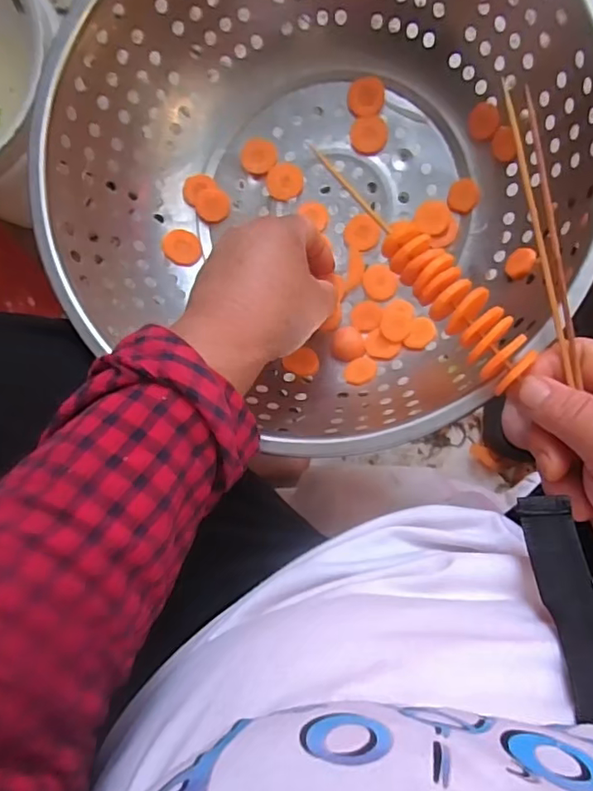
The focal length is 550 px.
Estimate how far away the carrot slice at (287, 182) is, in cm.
40.5
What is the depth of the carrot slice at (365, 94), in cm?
39.8
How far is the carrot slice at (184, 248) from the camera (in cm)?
40.7
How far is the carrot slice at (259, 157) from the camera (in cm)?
40.8
